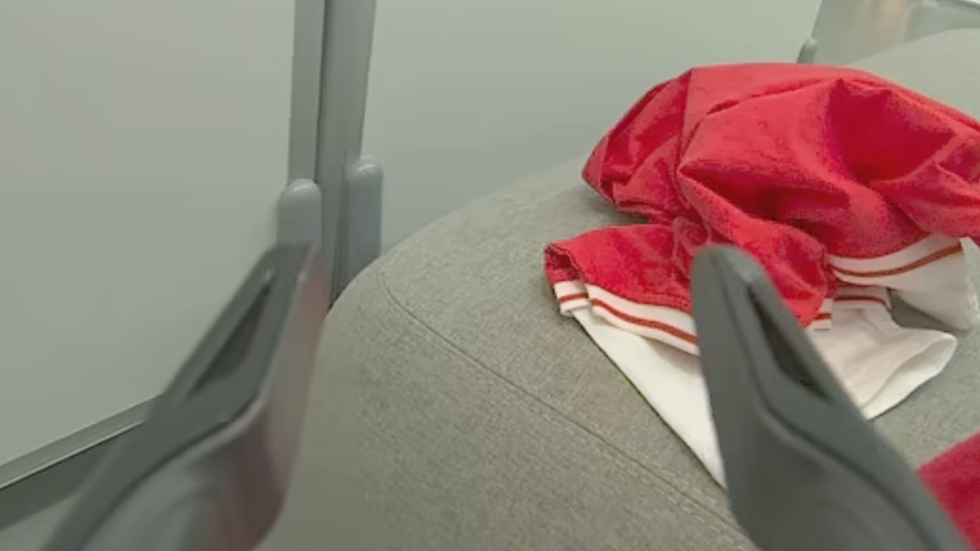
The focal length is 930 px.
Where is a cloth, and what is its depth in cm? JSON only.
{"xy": [794, 162], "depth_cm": 38.3}
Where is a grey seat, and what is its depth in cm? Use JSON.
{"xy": [508, 532], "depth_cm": 39.6}
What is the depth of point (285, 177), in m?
0.745
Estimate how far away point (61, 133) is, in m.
0.580
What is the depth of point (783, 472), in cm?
8.0
